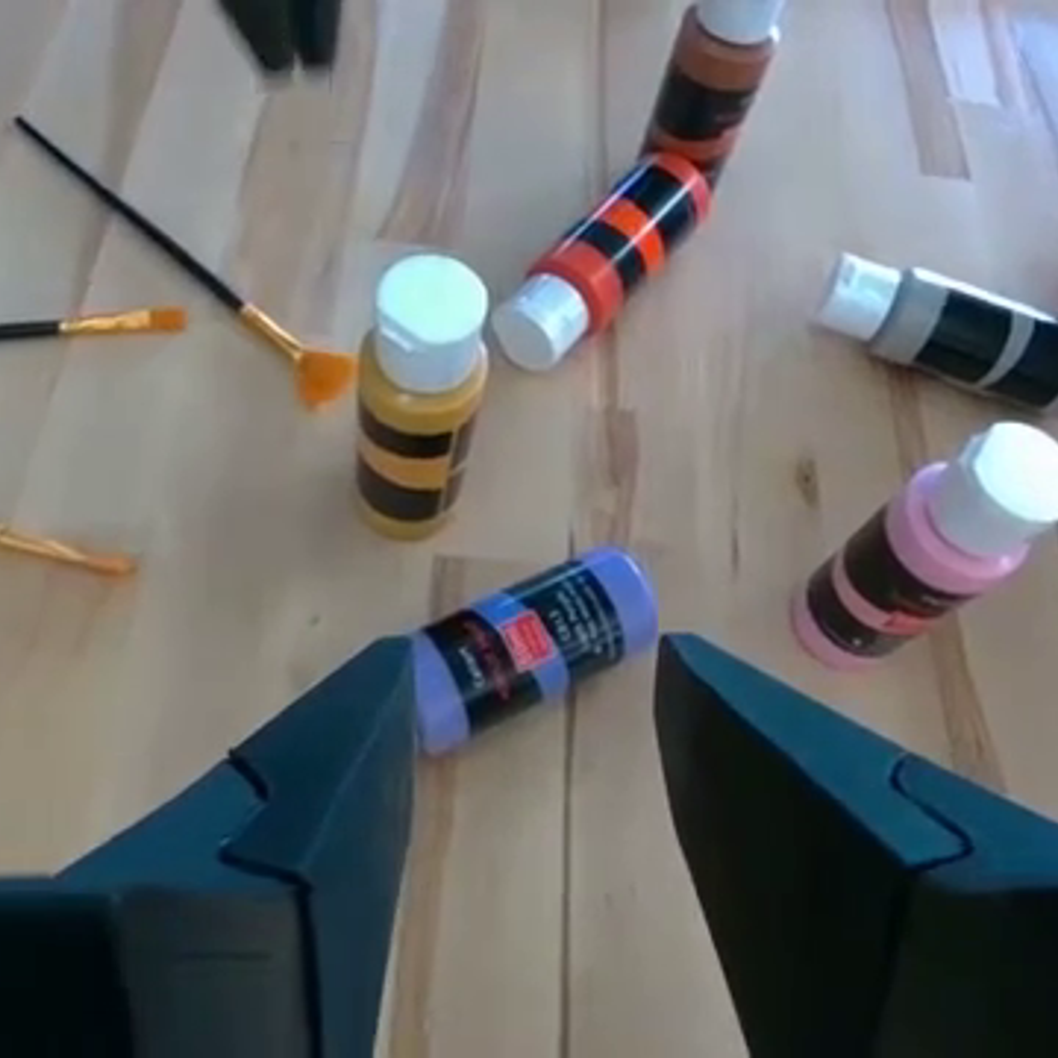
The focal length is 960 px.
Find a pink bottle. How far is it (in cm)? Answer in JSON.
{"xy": [944, 542], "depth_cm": 23.8}
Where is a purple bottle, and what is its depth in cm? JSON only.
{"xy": [501, 656], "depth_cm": 25.8}
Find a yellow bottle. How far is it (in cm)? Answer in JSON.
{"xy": [421, 354], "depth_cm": 22.8}
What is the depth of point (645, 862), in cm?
26.9
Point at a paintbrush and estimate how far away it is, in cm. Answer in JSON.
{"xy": [324, 368], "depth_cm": 33.3}
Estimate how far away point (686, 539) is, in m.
0.319
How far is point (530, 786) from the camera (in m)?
0.276
